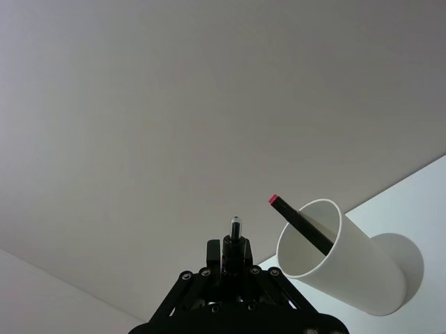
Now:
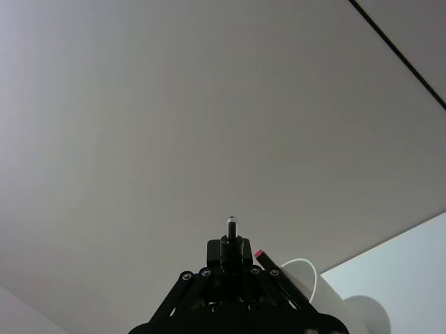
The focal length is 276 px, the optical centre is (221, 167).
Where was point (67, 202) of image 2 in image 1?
[67, 169]
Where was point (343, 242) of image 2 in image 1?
[366, 180]
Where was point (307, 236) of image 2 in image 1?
[326, 178]
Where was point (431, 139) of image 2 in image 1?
out of view
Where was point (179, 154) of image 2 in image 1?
[175, 100]
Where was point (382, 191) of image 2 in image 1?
[412, 116]
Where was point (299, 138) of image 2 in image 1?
[311, 62]
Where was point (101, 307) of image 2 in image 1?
[121, 271]
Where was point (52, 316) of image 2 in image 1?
[78, 283]
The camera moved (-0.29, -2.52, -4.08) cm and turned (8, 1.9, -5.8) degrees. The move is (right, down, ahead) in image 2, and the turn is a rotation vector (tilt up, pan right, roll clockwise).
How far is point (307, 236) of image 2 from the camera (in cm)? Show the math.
Match in image 1: (326, 178)
Lens distortion: small
Corrected for the turn = (326, 178) rotated by (-8, -1.9, 5.8) degrees = (314, 227)
Parallax in y = 227 - 236 = -9 px, too small to triangulate
Depth by eye ≈ 43.2 cm
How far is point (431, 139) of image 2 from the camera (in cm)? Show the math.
Match in image 1: out of view, so can't triangulate
Depth by eye ≈ 32.4 cm
